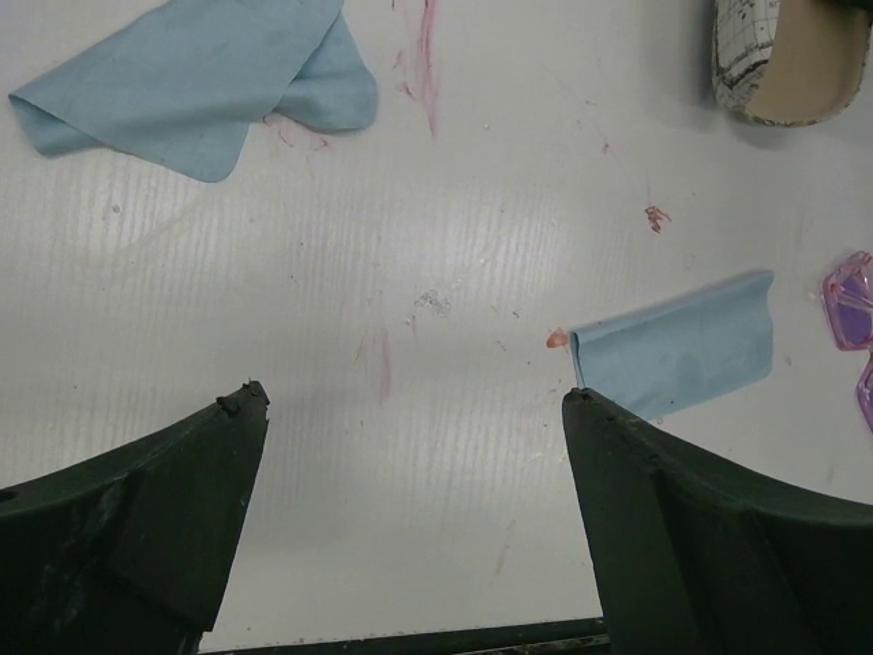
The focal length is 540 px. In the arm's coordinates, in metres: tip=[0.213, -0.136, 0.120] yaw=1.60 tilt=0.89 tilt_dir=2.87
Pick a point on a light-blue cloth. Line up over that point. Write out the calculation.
Light-blue cloth: at (168, 92)
Going straight down, the gripper lands at: (349, 366)
Error right in the picture ≈ -0.074 m
Error up in the picture ≈ 0.115 m
Picture right, in the arm's axes = (cos(yaw), sin(yaw)) = (cos(1.60), sin(1.60)) = (-0.029, 1.000)
Picture up, in the arm's axes = (-sin(yaw), cos(yaw)) = (-1.000, -0.029)
Move = error right · picture right + error up · picture up = -0.074 · (-0.029, 1.000) + 0.115 · (-1.000, -0.029) = (-0.113, -0.077) m
Goal = tip + move = (0.213, -0.136) + (-0.113, -0.077) = (0.100, -0.213) m
Distance to move = √((-0.113)² + (-0.077)²) = 0.137 m
Already lined up (within 0.02 m)? 0.137 ≥ 0.02, so no
